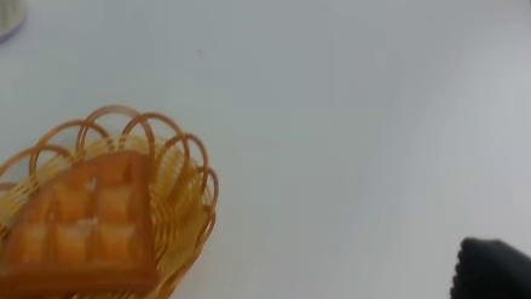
Find the true width of the waffle seen at (85, 229). (Unit: meters) Answer: 0.07 metres
how far between the basket seen at (185, 153) and the waffle seen at (85, 229)
(Unit: meters) Answer: 0.08 metres
